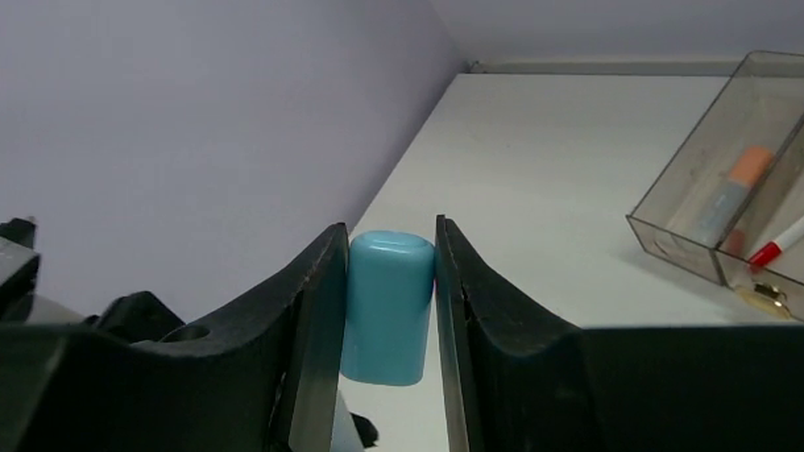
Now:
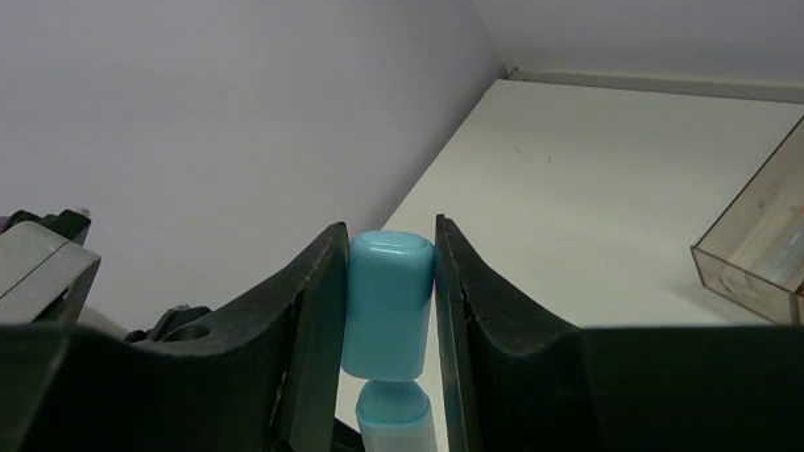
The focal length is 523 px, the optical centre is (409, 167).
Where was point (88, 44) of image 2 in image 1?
[59, 75]
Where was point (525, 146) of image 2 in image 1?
[485, 136]
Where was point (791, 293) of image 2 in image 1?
[710, 249]
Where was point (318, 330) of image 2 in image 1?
on the gripper
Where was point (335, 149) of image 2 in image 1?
[305, 153]
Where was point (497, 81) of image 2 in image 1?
[458, 75]
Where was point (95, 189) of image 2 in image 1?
[78, 210]
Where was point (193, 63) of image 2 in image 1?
[160, 85]
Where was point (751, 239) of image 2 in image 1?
[686, 204]
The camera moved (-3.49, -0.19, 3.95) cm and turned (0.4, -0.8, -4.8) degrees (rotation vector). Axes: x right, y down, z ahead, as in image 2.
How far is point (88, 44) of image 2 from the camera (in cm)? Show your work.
In image 1: (59, 75)
Lens distortion: small
With the camera's turn undone = (59, 75) rotated by (-0.4, 0.8, 4.8) degrees = (79, 51)
Shift in x = 79 - 88 = -9 px, too small to triangulate
Estimated depth ~ 50.1 cm
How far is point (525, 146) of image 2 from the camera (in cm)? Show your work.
In image 1: (485, 136)
Lens distortion: small
With the camera's turn undone = (485, 136) rotated by (-0.4, 0.8, 4.8) degrees = (495, 146)
Shift in x = 495 - 525 = -30 px
Pixels from centre = 495 - 409 = 86 px
Depth = (focal length * move right - pixels from centre * move ahead) / shift = (523 * (-3.49) - 86 * 3.95) / (-30) = (-1825.27 - 339.7) / (-30) = -2164.97 / (-30) = 72.2 cm
